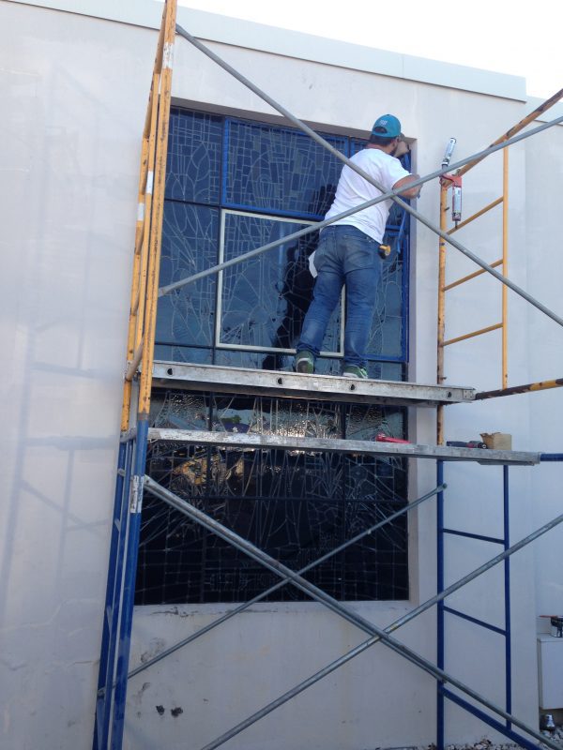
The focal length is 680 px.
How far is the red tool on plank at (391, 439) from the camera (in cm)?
410.7
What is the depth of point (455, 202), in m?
4.984
